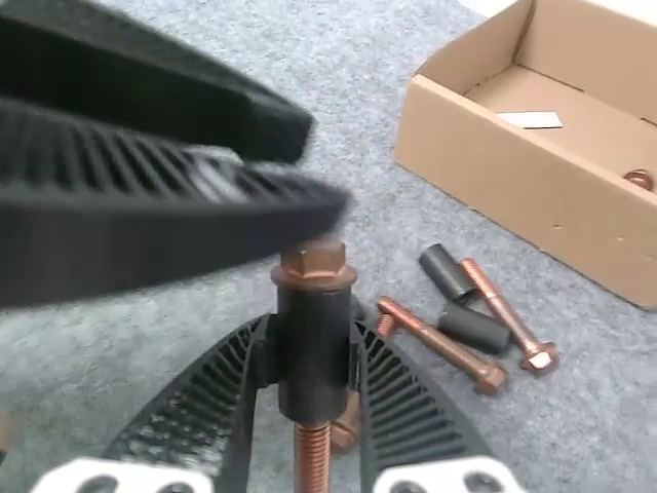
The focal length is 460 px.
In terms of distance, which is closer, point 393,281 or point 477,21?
point 393,281

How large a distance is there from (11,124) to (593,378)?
268mm

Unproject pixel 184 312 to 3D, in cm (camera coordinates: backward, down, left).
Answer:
(-25.0, 3.6, 8.3)

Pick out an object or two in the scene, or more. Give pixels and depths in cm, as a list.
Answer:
- black sleeve [308,343]: 11.2 cm
- copper bolt [315,265]: 10.8 cm

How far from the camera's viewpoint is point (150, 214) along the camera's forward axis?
0.202 feet

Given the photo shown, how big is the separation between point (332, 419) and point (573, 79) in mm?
379

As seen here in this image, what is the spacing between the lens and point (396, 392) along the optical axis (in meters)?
0.10

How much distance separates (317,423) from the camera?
0.12 metres

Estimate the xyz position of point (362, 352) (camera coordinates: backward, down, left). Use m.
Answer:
(-0.113, 0.026, -0.006)

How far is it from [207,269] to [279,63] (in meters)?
0.36

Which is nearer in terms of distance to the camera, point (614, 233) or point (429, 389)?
point (429, 389)

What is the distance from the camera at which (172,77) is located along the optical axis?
8.9 cm

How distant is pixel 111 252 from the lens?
2.35 inches

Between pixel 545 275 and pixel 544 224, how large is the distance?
0.105 ft

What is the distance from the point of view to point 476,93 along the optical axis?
382 millimetres

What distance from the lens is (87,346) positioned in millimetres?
234

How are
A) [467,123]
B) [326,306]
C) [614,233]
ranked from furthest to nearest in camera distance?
1. [467,123]
2. [614,233]
3. [326,306]

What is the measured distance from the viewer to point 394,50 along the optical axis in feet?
1.38
